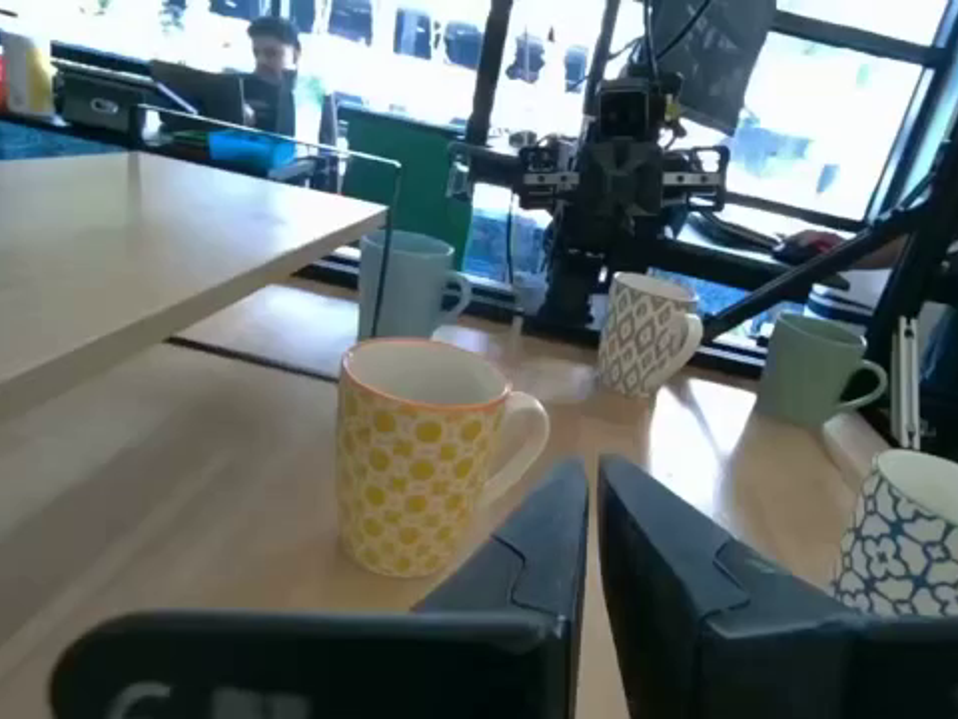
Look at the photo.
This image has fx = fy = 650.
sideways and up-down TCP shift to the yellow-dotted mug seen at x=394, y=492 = Left 7.5 centimeters, then down 10.8 centimeters
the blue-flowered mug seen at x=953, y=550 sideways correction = Right 19.1 centimeters
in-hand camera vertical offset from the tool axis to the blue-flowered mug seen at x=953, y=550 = Down 12.9 centimeters
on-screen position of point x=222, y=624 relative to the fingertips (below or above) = Below
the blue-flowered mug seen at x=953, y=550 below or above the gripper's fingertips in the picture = Below
